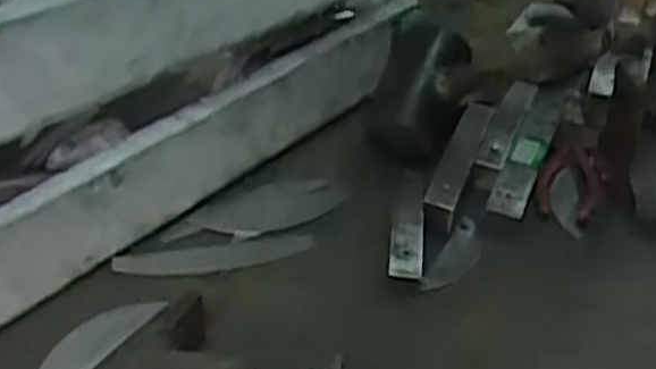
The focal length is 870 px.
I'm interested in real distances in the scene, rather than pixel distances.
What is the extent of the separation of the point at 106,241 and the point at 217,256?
8.9cm

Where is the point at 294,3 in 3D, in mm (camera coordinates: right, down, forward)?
(-28, -150, 717)

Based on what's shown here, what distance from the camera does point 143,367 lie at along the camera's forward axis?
1.822ft

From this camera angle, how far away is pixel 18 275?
0.618 metres

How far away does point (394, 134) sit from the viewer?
2.468ft

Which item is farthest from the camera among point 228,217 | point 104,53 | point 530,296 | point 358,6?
point 358,6

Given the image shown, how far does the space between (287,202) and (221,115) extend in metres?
0.096

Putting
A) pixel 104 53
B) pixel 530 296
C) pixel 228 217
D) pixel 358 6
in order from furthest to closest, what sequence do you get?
pixel 358 6
pixel 228 217
pixel 530 296
pixel 104 53

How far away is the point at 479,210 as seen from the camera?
0.741 metres

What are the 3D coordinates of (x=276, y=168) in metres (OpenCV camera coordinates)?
(-0.047, -0.014, 0.785)

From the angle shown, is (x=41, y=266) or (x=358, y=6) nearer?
(x=41, y=266)

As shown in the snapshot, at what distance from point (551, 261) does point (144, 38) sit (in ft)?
1.151

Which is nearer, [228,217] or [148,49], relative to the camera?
[148,49]

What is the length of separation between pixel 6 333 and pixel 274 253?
21.4 cm

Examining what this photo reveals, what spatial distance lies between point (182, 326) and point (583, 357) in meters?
0.316

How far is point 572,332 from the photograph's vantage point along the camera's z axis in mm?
675

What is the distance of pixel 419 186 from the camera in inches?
27.79

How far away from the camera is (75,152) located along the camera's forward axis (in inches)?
26.54

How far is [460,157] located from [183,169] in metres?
0.234

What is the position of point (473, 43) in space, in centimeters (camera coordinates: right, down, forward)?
(13.5, -13.0, 80.2)

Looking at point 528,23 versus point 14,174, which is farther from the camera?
point 528,23

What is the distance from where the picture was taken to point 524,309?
668mm

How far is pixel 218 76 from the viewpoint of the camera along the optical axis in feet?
2.549
